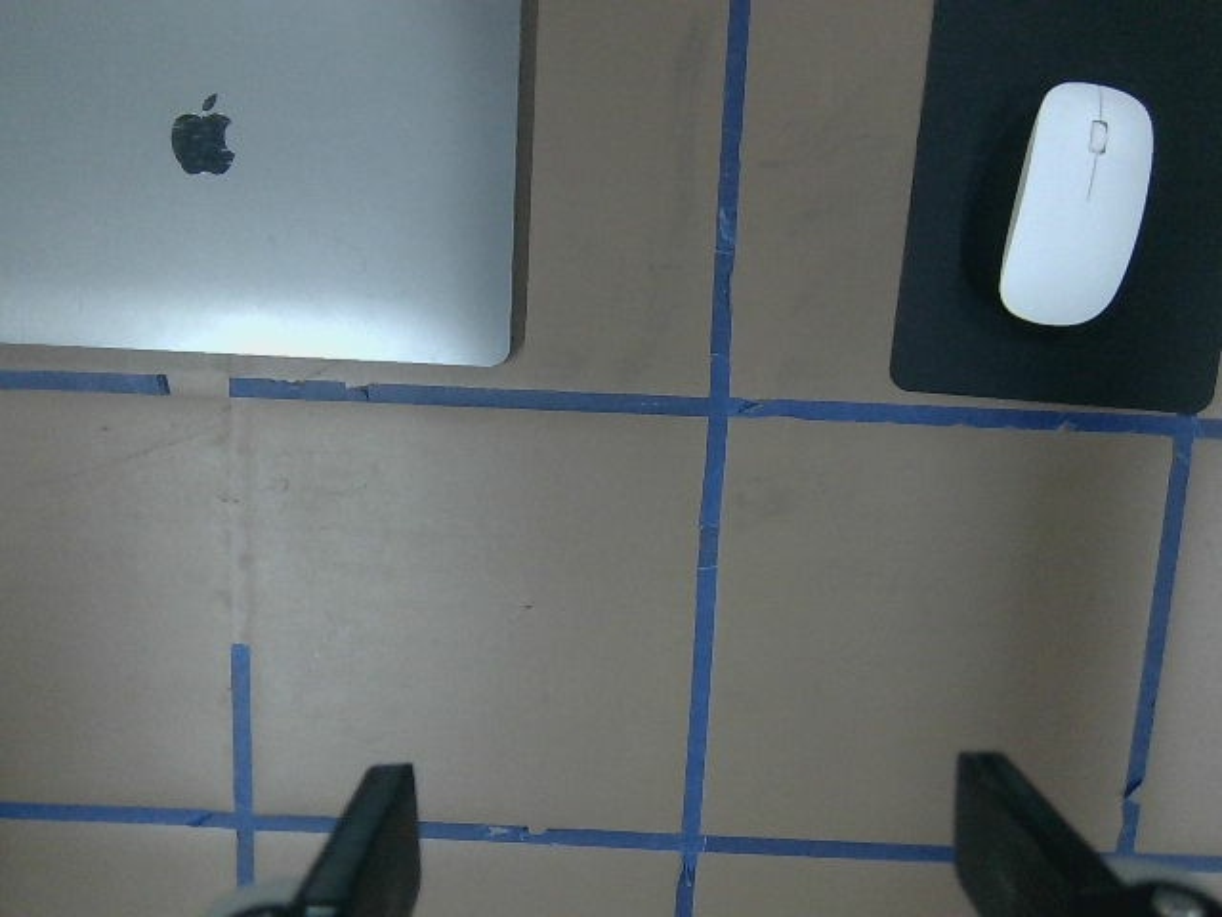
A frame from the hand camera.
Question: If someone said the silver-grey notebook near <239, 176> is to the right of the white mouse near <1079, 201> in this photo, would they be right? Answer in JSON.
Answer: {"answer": "no"}

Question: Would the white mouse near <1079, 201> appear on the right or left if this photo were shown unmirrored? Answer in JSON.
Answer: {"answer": "right"}

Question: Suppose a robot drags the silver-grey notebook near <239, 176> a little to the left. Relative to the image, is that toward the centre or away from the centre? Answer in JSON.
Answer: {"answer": "away from the centre"}

